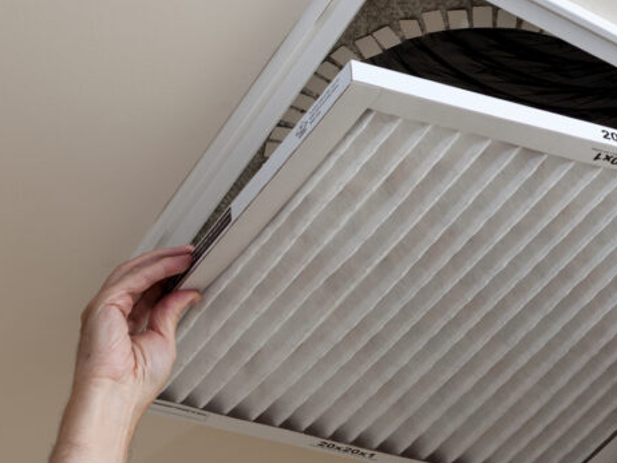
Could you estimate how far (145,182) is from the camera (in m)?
1.12

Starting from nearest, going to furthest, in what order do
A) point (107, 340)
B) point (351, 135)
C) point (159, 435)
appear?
point (351, 135)
point (107, 340)
point (159, 435)

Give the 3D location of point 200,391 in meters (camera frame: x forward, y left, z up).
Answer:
(1.09, 0.10, -0.15)

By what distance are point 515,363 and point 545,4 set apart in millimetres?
341

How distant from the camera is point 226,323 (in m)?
1.03

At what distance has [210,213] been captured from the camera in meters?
1.08

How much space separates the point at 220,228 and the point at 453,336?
24 cm

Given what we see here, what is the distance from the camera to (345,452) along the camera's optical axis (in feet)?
3.85

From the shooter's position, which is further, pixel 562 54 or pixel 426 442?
pixel 426 442

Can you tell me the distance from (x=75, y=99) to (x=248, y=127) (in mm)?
159

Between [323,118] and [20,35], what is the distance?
0.33 m

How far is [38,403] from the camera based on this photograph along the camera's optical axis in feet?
4.40

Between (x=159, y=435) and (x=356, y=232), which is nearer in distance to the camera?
(x=356, y=232)

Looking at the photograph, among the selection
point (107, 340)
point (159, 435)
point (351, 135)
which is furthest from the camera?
point (159, 435)

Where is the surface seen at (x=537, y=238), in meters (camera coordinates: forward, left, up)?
(0.95, -0.19, -0.01)

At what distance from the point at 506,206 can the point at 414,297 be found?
129 mm

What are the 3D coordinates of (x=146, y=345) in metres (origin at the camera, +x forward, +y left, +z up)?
(1.03, 0.14, -0.10)

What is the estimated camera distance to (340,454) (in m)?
1.18

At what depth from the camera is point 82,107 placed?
107 cm

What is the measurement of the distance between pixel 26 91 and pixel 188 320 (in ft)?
0.82

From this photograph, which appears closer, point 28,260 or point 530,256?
point 530,256

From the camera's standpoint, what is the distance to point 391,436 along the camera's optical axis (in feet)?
3.84

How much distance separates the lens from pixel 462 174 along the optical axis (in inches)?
35.1
